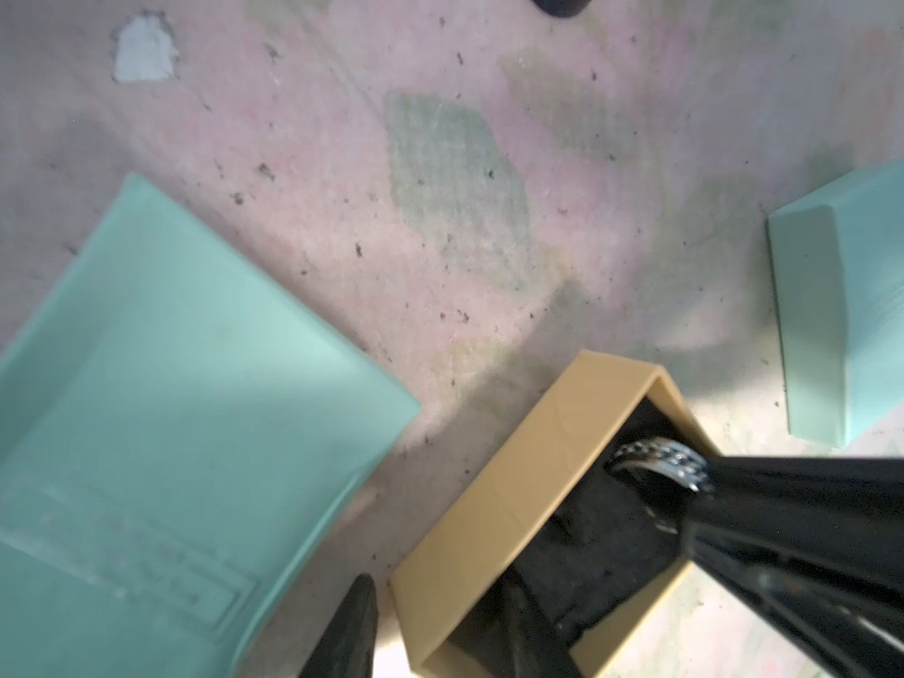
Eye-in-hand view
> How big is the gap between the gripper tips and the mint-green lift-off lid box at column 846, row 236? A rough figure will do.
approximately 15 cm
> what correction lines the end effector up with the small tan box at column 499, row 538? horizontal and vertical
A rough figure will do.
1 cm to the right, then 2 cm up
